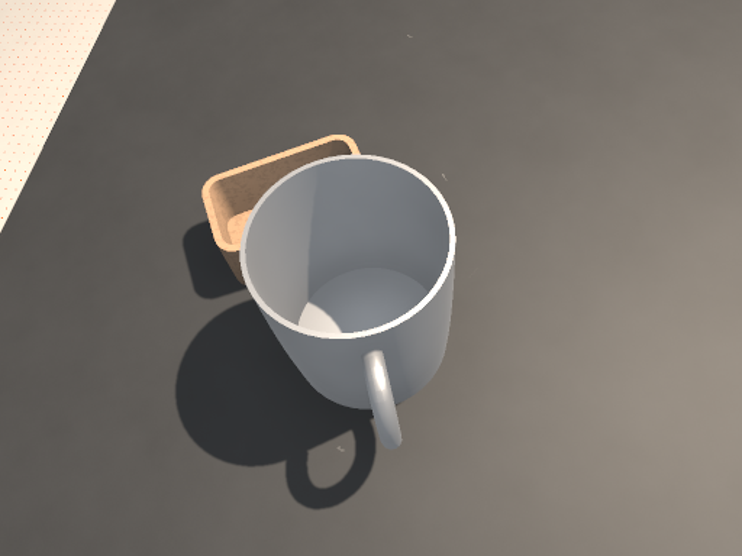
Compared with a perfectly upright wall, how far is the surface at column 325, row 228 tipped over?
1 deg

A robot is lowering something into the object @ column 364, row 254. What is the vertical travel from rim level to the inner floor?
4.0 in

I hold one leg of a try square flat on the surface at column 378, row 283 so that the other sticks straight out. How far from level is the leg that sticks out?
90 deg

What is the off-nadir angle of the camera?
29 deg

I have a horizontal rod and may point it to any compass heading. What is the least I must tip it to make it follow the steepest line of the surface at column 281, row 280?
88 deg

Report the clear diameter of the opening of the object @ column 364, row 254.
3.6 in

